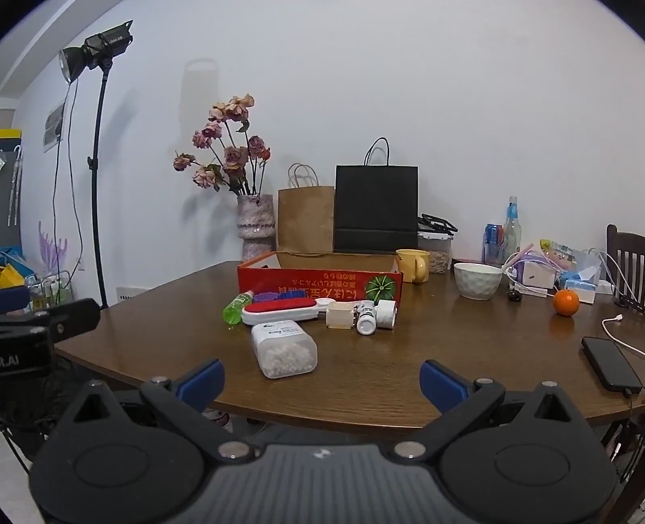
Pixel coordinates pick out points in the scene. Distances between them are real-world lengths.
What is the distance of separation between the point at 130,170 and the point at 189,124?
419 millimetres

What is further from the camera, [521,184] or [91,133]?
[91,133]

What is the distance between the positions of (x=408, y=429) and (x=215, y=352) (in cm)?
30.8

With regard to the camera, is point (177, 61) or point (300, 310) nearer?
point (300, 310)

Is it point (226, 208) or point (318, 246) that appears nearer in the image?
point (318, 246)

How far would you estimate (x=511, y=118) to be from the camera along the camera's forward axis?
0.754m

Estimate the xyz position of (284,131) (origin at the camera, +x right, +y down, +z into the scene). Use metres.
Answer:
(-0.142, -0.573, 0.965)

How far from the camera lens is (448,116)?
81.7 centimetres

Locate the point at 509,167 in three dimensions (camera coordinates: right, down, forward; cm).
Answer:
(63.2, -42.2, 81.4)

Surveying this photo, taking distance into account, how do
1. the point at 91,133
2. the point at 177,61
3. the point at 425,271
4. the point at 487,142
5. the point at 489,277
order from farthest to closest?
the point at 91,133 > the point at 177,61 > the point at 487,142 > the point at 425,271 > the point at 489,277

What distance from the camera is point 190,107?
3.306 feet

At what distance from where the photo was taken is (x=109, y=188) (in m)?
1.221

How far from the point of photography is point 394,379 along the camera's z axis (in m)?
0.369

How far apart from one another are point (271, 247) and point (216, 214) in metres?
0.303

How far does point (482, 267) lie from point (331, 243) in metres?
0.474

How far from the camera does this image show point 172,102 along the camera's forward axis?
101.7cm

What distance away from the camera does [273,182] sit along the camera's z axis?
1032mm

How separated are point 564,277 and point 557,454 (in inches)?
33.68

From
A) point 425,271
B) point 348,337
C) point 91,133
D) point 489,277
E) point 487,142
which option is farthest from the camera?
point 91,133

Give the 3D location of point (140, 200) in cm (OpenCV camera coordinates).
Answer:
(-88.3, -43.2, 119.6)

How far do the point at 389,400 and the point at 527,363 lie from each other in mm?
242

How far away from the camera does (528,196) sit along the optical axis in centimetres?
82.6

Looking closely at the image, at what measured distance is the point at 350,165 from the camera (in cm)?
86.2
